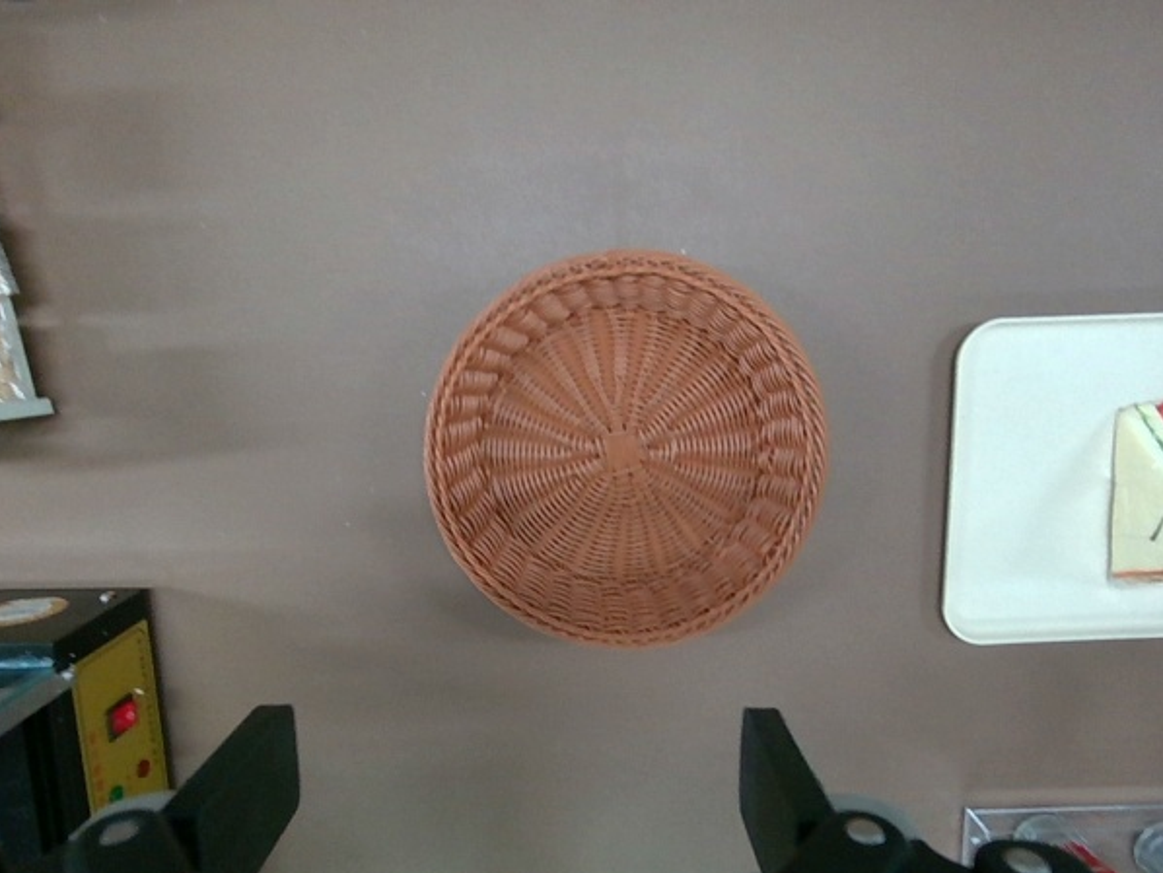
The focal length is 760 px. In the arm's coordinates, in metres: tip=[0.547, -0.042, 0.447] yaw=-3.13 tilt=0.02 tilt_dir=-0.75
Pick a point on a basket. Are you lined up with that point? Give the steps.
Basket: pixel (623, 446)
Going straight down, the gripper lands at: (569, 459)
Gap right in the image ≈ 0.042 m
Gap up in the image ≈ 0.010 m
Image right, in the arm's axes = (cos(yaw), sin(yaw)) = (cos(-3.13), sin(-3.13)) = (-1.000, -0.012)
Image up, in the arm's axes = (-sin(yaw), cos(yaw)) = (0.012, -1.000)
Move = gap right × image right + gap up × image up = 0.042 × (-1.000, -0.012) + 0.010 × (0.012, -1.000) = (-0.042, -0.011) m
Target = tip + move = (0.547, -0.042) + (-0.042, -0.011) = (0.505, -0.053) m
Length of the move = √((-0.042)² + (-0.011)²) = 0.043 m
Lined up (within 0.02 m)? 0.043 ≥ 0.02, so no
